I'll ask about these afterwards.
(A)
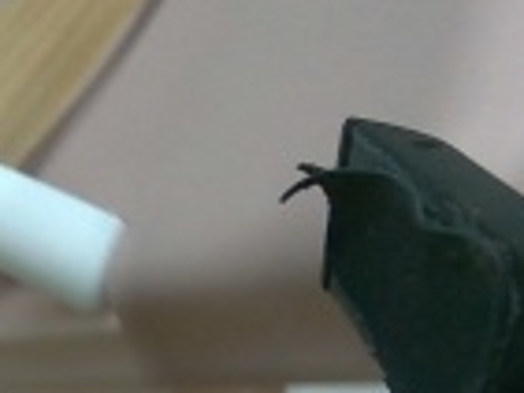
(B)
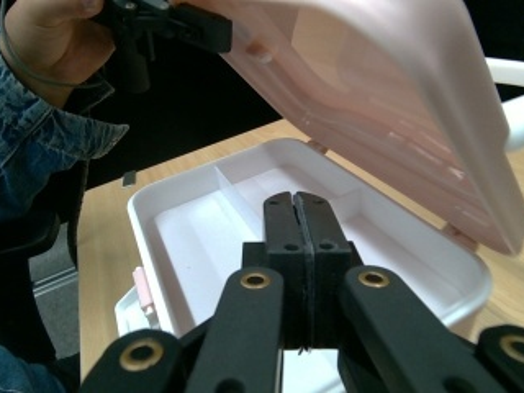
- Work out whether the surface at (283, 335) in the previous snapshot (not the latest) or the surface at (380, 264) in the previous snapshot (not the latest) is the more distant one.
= surface at (283, 335) in the previous snapshot (not the latest)
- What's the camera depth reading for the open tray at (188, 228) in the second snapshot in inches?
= 11.1
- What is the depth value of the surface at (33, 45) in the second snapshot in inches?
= 10.6
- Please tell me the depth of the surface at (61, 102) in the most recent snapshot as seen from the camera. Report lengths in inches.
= 12.8
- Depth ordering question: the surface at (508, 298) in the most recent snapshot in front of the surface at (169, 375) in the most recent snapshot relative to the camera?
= no
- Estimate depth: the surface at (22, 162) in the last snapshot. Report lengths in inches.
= 13.0
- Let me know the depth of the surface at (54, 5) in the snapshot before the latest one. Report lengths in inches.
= 20.4
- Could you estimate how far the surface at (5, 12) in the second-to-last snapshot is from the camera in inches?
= 20.0
